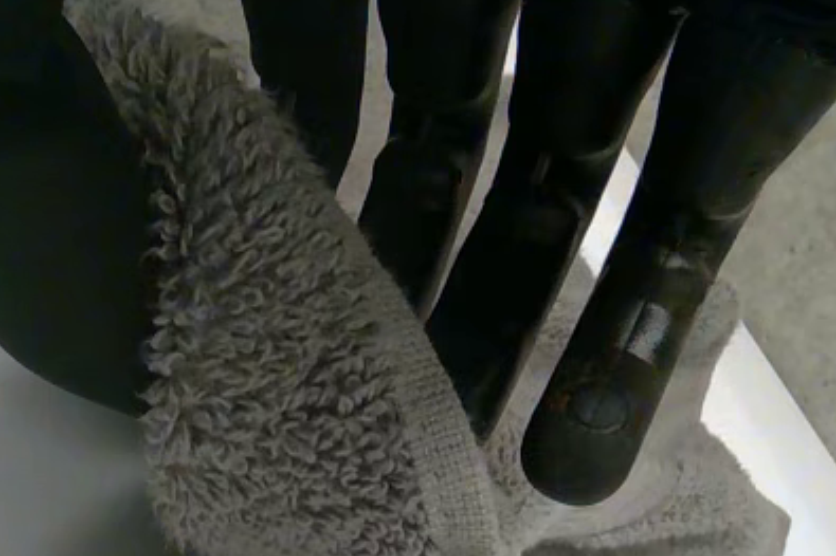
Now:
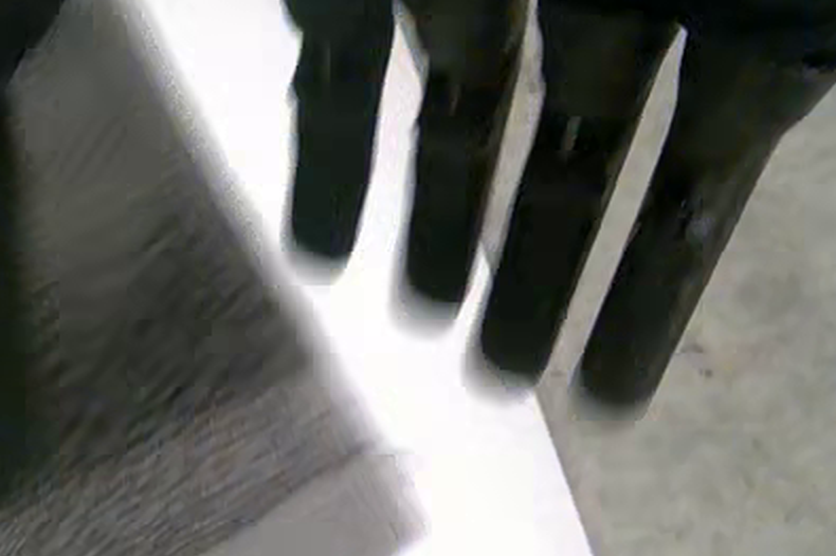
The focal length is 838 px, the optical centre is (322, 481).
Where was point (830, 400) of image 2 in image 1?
out of view
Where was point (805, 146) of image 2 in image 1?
out of view
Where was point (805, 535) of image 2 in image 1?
out of view
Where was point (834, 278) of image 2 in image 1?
out of view
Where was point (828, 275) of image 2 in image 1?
out of view
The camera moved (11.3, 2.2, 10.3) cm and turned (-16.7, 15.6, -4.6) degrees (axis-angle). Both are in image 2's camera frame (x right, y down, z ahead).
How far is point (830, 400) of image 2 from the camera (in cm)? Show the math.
In image 1: out of view, so can't triangulate
Depth by eye ~ 51.8 cm
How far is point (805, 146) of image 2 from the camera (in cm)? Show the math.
In image 1: out of view, so can't triangulate
Depth by eye ~ 48.3 cm
